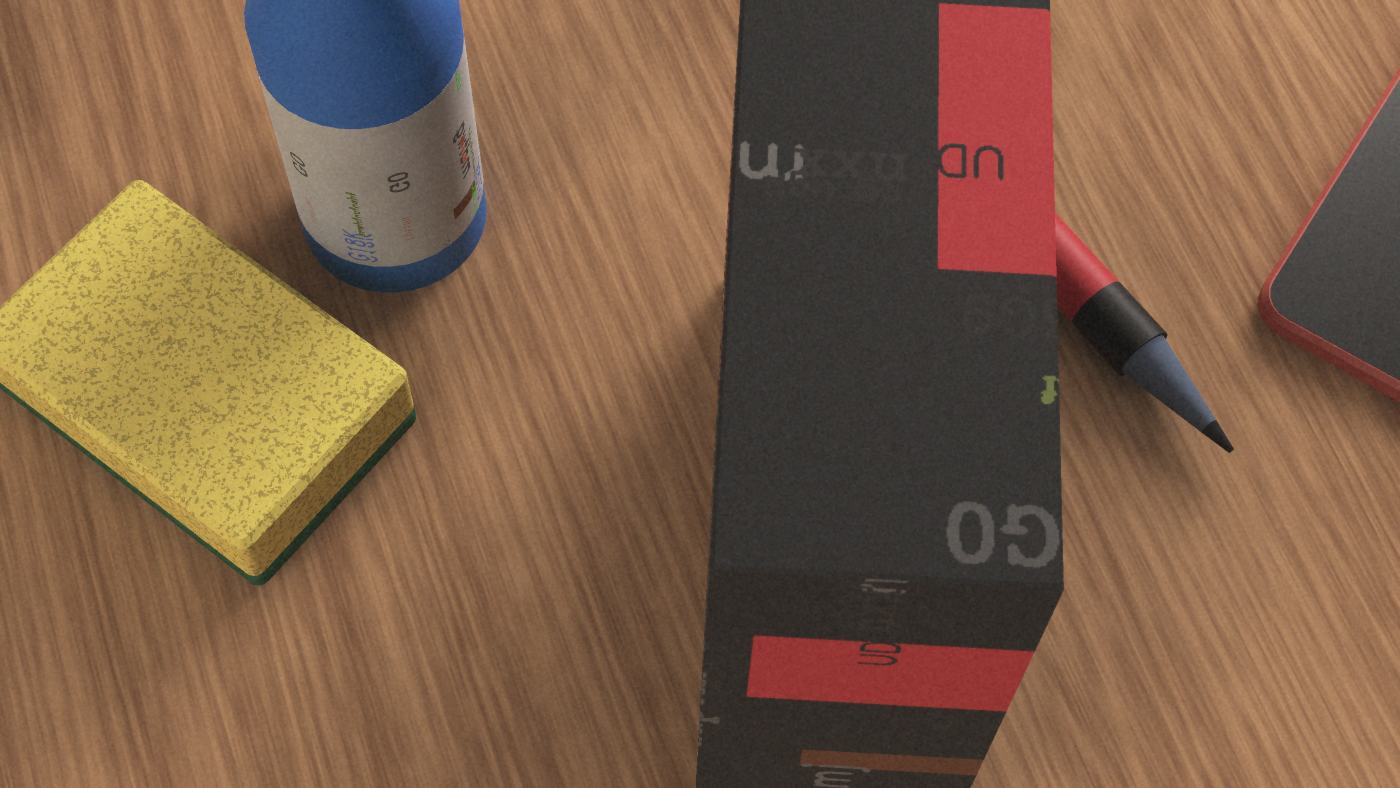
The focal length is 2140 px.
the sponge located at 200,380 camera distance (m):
0.565
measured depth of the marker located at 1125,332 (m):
0.590
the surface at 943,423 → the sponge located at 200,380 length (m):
0.255
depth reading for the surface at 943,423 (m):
0.380
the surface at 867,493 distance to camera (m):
0.374
